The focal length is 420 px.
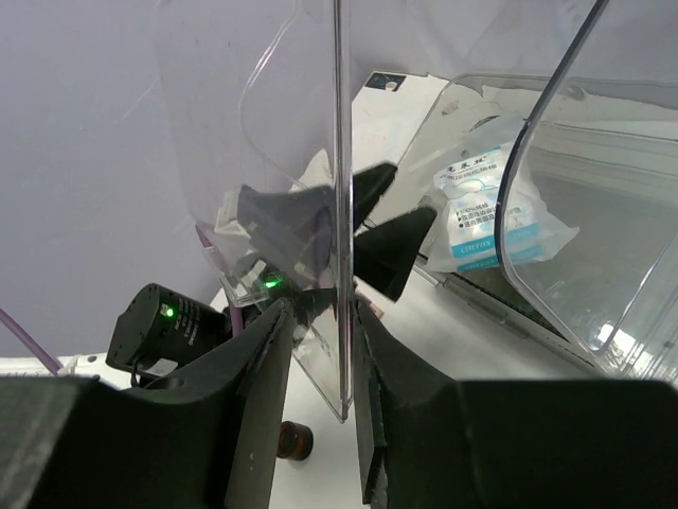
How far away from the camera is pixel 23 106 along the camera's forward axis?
2.062 ft

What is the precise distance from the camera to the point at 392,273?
12.33 inches

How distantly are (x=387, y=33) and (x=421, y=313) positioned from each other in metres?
0.466

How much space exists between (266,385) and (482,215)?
0.249 meters

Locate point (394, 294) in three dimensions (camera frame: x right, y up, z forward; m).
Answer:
(0.043, -0.026, 0.325)

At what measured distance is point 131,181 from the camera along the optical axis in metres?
0.746

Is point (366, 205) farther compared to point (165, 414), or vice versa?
point (366, 205)

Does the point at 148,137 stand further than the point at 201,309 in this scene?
Yes

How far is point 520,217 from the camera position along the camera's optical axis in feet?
0.976

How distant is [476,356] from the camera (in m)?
0.442

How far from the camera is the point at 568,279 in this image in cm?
23.4

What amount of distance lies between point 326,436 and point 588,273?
0.397 m

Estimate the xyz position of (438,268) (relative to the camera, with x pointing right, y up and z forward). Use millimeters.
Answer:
(76, -6, 319)

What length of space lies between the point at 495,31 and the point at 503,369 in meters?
0.393

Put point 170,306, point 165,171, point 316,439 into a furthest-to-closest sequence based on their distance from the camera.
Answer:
point 165,171, point 316,439, point 170,306

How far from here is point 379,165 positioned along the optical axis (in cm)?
28.0

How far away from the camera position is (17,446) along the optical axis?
0.099ft
